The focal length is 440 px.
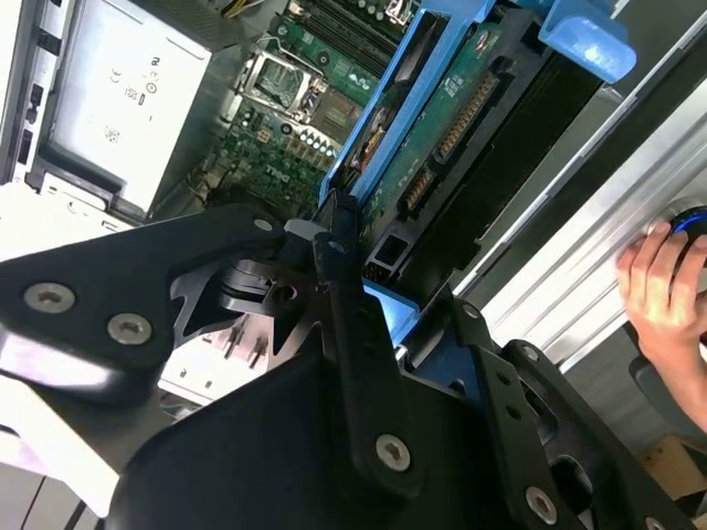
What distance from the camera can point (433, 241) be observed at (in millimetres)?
123

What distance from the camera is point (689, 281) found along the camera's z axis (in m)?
0.441

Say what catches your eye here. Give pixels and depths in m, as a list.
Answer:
- disk (442, 145): 0.115 m

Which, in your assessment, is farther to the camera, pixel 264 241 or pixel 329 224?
pixel 329 224

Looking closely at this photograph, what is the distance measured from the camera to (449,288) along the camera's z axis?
5.16 inches

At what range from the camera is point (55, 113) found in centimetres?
29.2

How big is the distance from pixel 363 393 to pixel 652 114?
288 millimetres

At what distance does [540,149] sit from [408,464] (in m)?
0.085

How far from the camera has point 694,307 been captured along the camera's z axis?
1.513ft

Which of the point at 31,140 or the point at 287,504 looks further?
the point at 31,140

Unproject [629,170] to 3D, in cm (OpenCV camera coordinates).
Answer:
(29.5, -9.8, 46.2)

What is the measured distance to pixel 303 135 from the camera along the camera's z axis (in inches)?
16.84

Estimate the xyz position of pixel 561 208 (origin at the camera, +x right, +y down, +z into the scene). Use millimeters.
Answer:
(144, -38, 300)

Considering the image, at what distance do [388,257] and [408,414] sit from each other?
0.062 meters

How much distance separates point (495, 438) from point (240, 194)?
1.203ft

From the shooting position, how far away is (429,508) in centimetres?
6.5

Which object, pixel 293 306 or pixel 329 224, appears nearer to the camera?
pixel 293 306

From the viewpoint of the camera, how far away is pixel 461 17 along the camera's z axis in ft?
0.407
